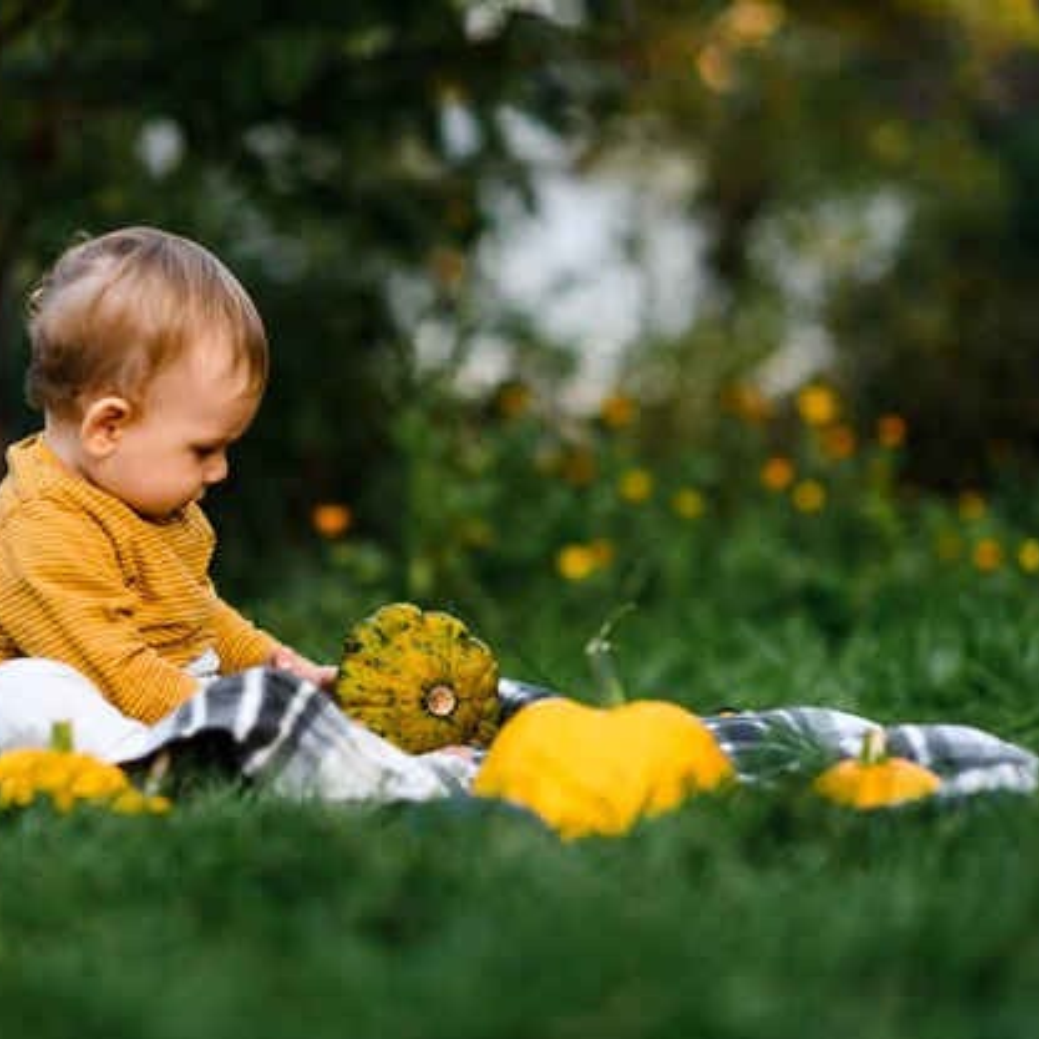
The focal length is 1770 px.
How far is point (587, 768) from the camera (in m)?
2.19
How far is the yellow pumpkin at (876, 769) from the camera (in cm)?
220.3
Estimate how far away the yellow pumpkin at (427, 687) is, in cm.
285.4
